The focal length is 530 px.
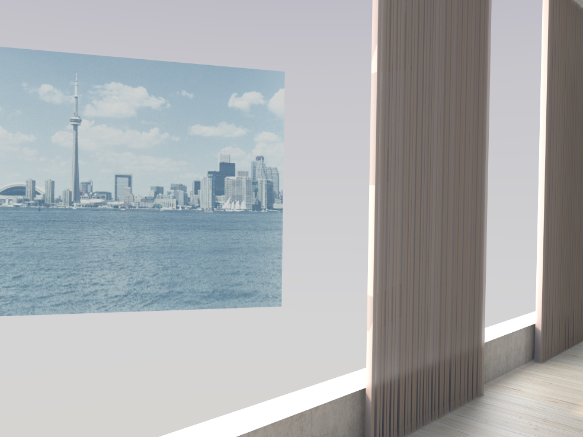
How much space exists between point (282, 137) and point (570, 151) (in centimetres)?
2922

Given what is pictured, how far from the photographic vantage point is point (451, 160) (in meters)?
2.75

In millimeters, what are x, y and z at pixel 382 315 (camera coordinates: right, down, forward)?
(404, 430, 2330)

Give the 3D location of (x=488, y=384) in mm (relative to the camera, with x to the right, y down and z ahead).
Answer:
(1224, 1032, 3257)

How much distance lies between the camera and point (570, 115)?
406cm

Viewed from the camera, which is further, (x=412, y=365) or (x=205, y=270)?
(x=205, y=270)

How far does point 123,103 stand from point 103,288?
10700 millimetres

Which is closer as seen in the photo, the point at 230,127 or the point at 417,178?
the point at 417,178

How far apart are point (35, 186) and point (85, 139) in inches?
147

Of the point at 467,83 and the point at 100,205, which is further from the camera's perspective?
the point at 100,205

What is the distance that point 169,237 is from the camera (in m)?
31.1

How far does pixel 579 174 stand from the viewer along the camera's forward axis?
4.26 m

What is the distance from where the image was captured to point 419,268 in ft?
8.37

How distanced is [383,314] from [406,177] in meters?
0.64

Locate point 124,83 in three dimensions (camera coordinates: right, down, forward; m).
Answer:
(-9.64, -7.77, 30.32)

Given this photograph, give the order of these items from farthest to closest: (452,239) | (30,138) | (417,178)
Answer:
(30,138) → (452,239) → (417,178)

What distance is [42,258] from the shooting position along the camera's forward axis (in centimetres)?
2930

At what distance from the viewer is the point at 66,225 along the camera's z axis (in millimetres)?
29621

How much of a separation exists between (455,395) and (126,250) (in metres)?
29.6

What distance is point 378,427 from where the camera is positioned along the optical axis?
7.61ft

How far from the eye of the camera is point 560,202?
396 centimetres

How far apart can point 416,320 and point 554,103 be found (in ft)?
7.43

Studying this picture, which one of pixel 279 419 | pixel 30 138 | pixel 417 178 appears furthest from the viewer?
pixel 30 138
